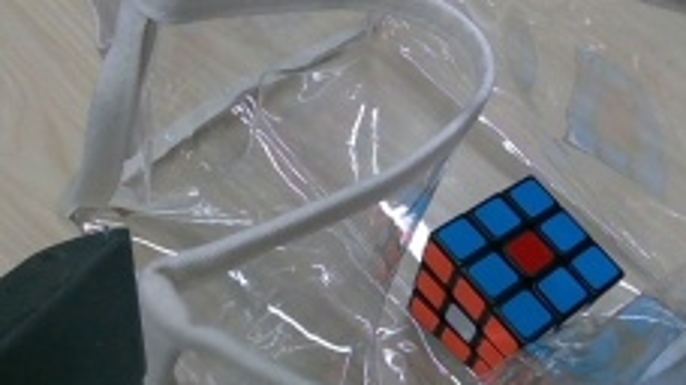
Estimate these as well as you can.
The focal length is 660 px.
The width across the multicoloured puzzle cube works out to 2 in.
Judging from the image, the multicoloured puzzle cube is about 3 in long.
distance from the multicoloured puzzle cube @ (x=516, y=269) to the bag @ (x=371, y=58) is roughly 7 in
From where the picture was taken, the bag is about 15 in away.
The camera sees the multicoloured puzzle cube at a depth of 10 in.
